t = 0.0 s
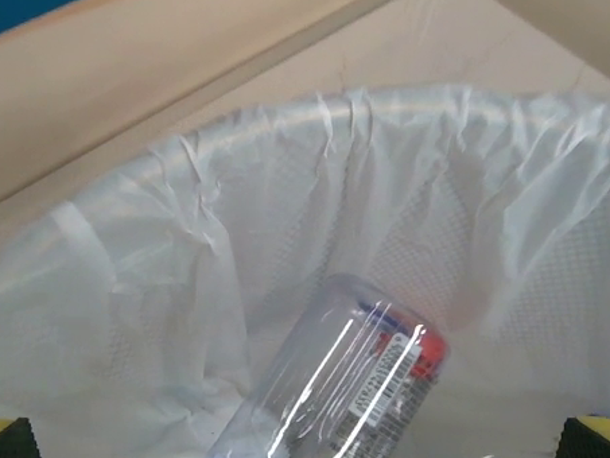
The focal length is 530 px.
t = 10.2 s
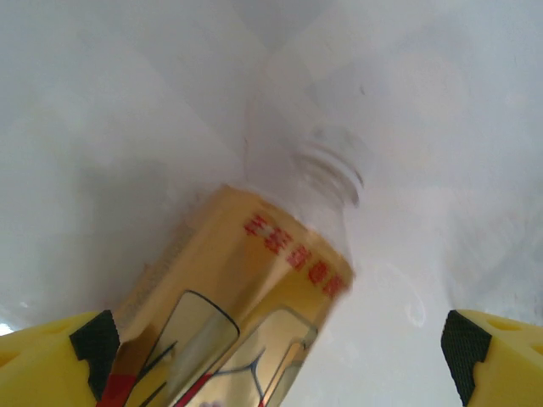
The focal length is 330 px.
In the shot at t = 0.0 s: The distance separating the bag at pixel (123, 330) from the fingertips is 0.067 m.
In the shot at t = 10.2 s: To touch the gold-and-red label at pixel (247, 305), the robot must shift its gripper 0.009 m to the left, 0.003 m up and 0.005 m forward.
